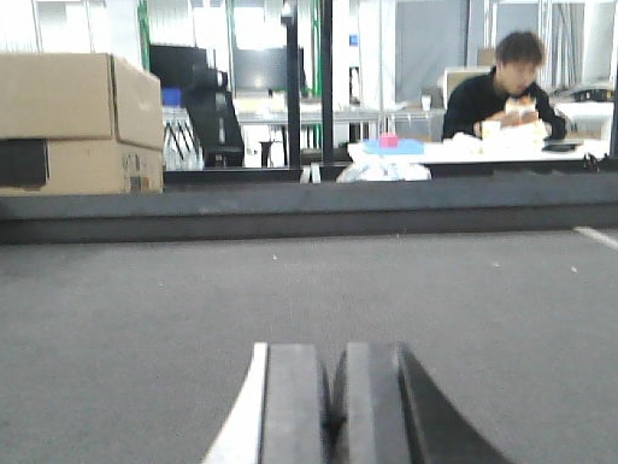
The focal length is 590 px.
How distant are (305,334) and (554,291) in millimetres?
295

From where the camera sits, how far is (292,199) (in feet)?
2.966

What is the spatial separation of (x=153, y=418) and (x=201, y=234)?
49.6cm

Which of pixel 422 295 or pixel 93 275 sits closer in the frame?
pixel 422 295

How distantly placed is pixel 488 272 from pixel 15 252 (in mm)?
667

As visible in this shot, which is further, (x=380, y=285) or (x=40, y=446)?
(x=380, y=285)

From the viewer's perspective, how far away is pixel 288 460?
3.26 inches

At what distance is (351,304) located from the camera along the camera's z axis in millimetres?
651

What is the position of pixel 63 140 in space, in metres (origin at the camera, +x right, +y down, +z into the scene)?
(-0.369, -0.138, 0.913)

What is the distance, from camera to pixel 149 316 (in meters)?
0.640

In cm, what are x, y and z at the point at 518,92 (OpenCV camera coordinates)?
(79.3, -53.0, 223.4)

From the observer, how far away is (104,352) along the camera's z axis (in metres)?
0.558

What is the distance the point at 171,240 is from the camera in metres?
0.924

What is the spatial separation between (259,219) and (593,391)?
1.840 ft

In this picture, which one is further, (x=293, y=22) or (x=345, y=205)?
(x=293, y=22)

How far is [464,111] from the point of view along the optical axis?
2303 millimetres

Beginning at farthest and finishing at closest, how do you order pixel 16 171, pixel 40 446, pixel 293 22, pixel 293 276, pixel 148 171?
pixel 293 22 → pixel 148 171 → pixel 16 171 → pixel 293 276 → pixel 40 446

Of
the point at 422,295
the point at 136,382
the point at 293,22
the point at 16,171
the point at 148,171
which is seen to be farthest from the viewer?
the point at 293,22

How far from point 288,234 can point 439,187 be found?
0.245 m

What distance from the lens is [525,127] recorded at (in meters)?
2.145

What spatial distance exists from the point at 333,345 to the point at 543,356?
0.187 meters

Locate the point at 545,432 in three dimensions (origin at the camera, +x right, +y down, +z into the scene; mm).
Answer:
(163, 139, 412)

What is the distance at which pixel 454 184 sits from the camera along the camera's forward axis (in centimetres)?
92.2
